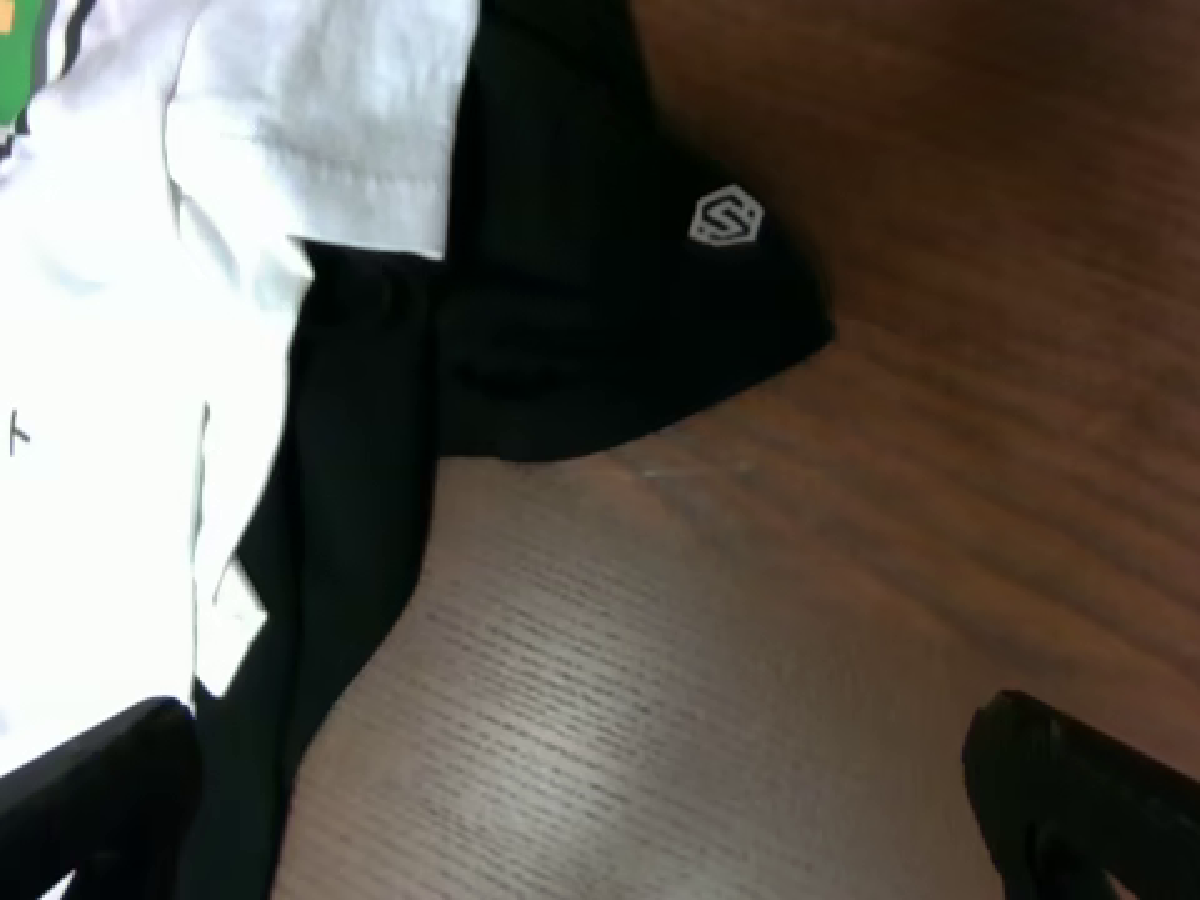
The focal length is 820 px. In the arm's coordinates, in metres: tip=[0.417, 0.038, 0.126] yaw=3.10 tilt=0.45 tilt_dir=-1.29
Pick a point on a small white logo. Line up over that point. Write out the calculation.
Small white logo: at (726, 221)
Spot straight below the gripper: (654, 557)
Gap right in the picture ≈ 0.018 m
Gap up in the picture ≈ 0.089 m
Picture right, in the arm's axes = (cos(yaw), sin(yaw)) = (cos(3.10), sin(3.10)) = (-0.999, 0.042)
Picture up, in the arm's axes = (-sin(yaw), cos(yaw)) = (-0.042, -0.999)
Move = gap right * picture right + gap up * picture up = 0.018 * (-0.999, 0.042) + 0.089 * (-0.042, -0.999) = (-0.022, -0.088) m
New position = tip + move = (0.417, 0.038) + (-0.022, -0.088) = (0.395, -0.050) m
Length of the move = sqrt((-0.022)^2 + (-0.088)^2) = 0.091 m
Lined up already (within 0.02 m)? 0.091 >= 0.02, so no
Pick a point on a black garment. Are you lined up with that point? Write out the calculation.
Black garment: at (526, 351)
Spot straight below the gripper: (654, 557)
Gap right in the picture ≈ -0.033 m
Gap up in the picture ≈ 0.056 m
Picture right, in the arm's axes = (cos(yaw), sin(yaw)) = (cos(3.10), sin(3.10)) = (-0.999, 0.042)
Picture up, in the arm's axes = (-sin(yaw), cos(yaw)) = (-0.042, -0.999)
Move = gap right * picture right + gap up * picture up = -0.033 * (-0.999, 0.042) + 0.056 * (-0.042, -0.999) = (0.031, -0.057) m
New position = tip + move = (0.417, 0.038) + (0.031, -0.057) = (0.448, -0.019) m
Length of the move = sqrt(0.031^2 + (-0.057)^2) = 0.065 m
Lined up (within 0.02 m)? 0.065 >= 0.02, so no
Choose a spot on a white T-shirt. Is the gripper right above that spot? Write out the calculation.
White T-shirt: at (43, 266)
Spot straight below the gripper: (654, 557)
Gap right in the picture ≈ -0.165 m
Gap up in the picture ≈ 0.077 m
Picture right, in the arm's axes = (cos(yaw), sin(yaw)) = (cos(3.10), sin(3.10)) = (-0.999, 0.042)
Picture up, in the arm's axes = (-sin(yaw), cos(yaw)) = (-0.042, -0.999)
Move = gap right * picture right + gap up * picture up = -0.165 * (-0.999, 0.042) + 0.077 * (-0.042, -0.999) = (0.162, -0.084) m
New position = tip + move = (0.417, 0.038) + (0.162, -0.084) = (0.579, -0.046) m
Length of the move = sqrt(0.162^2 + (-0.084)^2) = 0.182 m
Lined up (within 0.02 m)? 0.182 >= 0.02, so no
